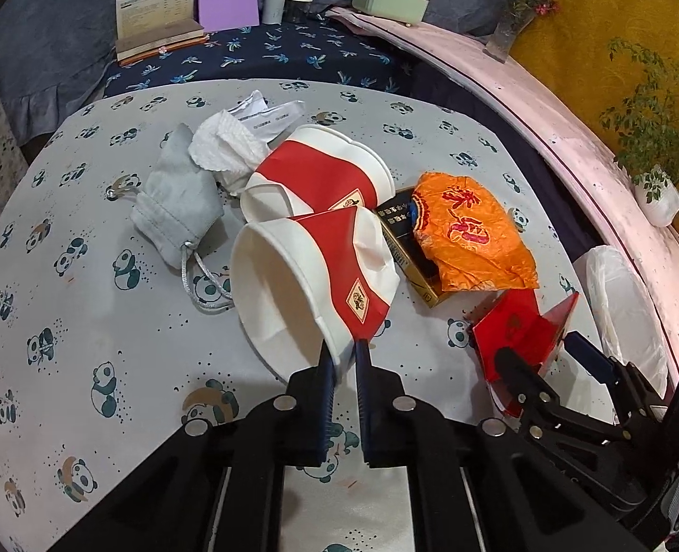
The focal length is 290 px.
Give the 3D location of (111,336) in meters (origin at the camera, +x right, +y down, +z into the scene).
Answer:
(-0.141, 0.038, 0.135)

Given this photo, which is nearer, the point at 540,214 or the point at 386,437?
the point at 386,437

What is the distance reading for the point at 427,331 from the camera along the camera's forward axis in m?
0.18

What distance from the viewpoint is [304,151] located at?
0.18 metres

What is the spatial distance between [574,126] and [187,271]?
95.6 cm

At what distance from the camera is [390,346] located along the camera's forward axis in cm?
17.1

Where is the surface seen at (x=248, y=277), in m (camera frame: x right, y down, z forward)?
(-0.045, 0.001, 0.138)

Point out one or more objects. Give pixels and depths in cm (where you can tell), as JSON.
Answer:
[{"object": "grey drawstring pouch", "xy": [179, 205], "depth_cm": 15.8}, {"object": "crumpled tissue", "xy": [221, 149], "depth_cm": 17.5}, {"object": "crushed red-and-white paper cup", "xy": [296, 286]}]

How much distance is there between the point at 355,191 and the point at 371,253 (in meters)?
0.05

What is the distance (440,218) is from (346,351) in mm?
124

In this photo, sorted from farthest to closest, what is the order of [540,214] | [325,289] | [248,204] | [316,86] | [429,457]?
[316,86] > [540,214] > [248,204] > [325,289] > [429,457]

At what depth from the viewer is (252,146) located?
190 millimetres

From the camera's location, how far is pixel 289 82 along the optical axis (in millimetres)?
317

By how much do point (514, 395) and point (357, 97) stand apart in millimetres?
355

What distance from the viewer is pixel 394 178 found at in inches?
9.76

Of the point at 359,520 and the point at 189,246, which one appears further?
the point at 189,246

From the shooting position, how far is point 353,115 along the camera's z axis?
29.0cm

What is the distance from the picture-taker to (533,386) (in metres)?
0.12
